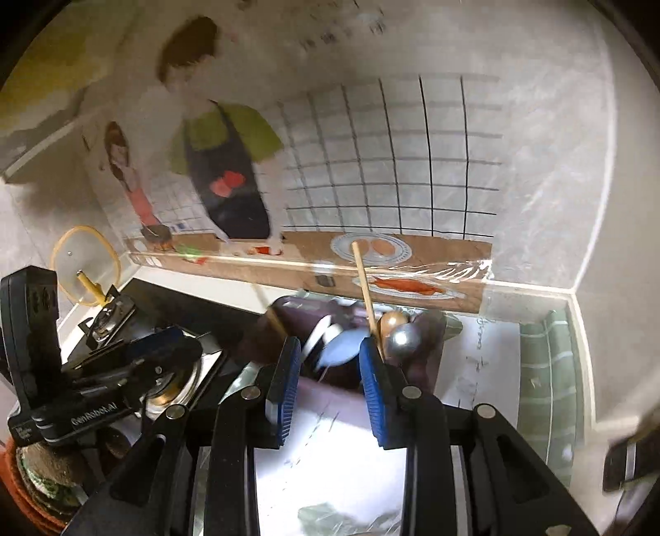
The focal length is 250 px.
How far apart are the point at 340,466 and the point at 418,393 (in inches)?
8.81

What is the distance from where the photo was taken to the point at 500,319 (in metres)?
0.306

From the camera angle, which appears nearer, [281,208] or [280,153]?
[280,153]

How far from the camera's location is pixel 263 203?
1.221 feet

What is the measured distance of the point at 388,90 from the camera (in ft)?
0.652

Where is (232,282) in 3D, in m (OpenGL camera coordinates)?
(-0.214, -0.005, -0.537)

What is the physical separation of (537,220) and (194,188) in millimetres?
546

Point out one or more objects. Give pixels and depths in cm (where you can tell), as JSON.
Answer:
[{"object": "metal ladle", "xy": [403, 339], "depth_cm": 21.0}, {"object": "green tiled mat", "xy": [549, 384]}]

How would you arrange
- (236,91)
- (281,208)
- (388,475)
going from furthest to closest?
(281,208), (236,91), (388,475)

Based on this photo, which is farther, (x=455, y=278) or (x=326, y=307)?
(x=455, y=278)

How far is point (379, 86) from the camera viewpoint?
0.653 feet

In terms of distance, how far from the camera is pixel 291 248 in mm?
418

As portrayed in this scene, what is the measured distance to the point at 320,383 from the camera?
0.666ft

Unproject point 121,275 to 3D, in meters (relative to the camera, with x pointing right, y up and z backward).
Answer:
(-0.858, 0.020, -0.790)

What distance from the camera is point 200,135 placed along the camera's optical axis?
0.321m

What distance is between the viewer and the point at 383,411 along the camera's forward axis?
0.074 meters

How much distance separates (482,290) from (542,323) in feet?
0.379

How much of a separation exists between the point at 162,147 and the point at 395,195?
44.2 centimetres
